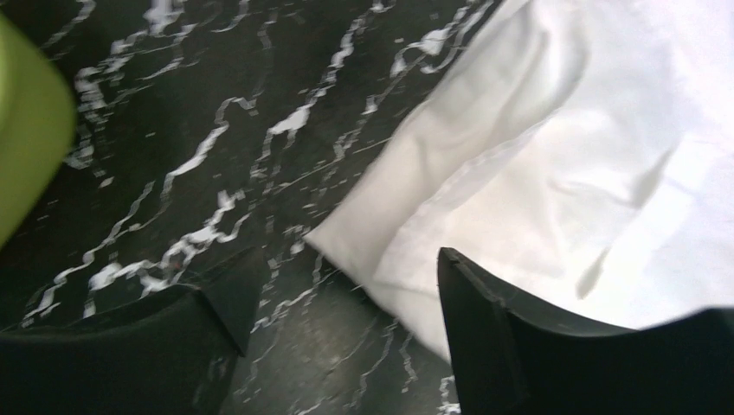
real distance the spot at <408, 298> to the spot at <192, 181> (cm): 16.2
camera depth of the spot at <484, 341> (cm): 8.9
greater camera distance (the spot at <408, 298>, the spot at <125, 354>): spot at <408, 298>
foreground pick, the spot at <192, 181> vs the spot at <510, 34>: spot at <510, 34>
